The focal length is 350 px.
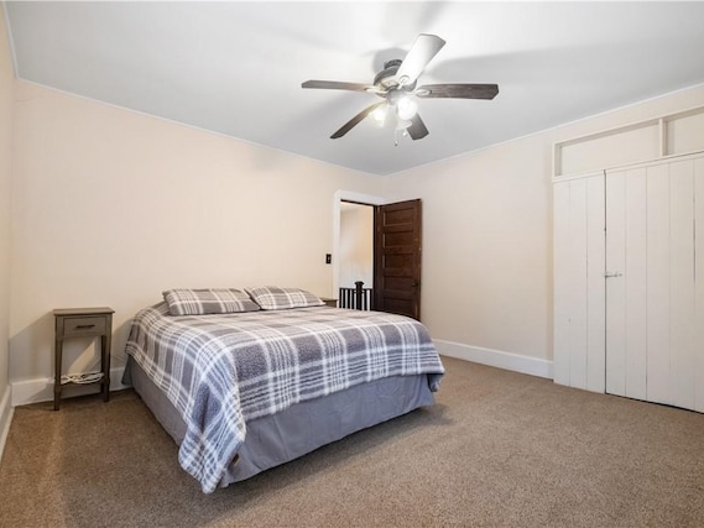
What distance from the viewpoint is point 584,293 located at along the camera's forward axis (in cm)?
312

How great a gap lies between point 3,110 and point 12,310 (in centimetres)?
145

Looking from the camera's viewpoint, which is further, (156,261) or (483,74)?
(156,261)

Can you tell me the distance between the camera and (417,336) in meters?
2.50

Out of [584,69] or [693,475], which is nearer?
[693,475]

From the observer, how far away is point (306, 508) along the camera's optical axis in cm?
153

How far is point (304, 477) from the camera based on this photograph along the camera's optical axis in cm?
176

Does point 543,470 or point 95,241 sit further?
point 95,241

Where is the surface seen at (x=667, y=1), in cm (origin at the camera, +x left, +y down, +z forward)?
(-171, -142, 187)

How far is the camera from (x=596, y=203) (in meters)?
3.05

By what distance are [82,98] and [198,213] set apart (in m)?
1.27

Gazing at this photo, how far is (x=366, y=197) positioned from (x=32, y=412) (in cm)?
406

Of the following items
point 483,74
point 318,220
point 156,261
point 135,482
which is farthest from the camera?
point 318,220

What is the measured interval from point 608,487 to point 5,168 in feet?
13.0

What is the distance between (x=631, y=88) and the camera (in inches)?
108

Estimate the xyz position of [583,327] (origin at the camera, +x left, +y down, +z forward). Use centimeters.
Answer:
(-209, 57, 312)

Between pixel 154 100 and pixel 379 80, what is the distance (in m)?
2.00

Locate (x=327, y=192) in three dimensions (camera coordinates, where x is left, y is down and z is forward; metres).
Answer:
(0.32, -0.94, 4.54)

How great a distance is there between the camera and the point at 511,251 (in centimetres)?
376

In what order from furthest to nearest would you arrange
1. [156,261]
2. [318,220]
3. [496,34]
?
[318,220] > [156,261] > [496,34]

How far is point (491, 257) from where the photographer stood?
3.94 metres

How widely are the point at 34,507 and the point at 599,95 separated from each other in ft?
14.5

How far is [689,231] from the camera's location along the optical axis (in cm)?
262
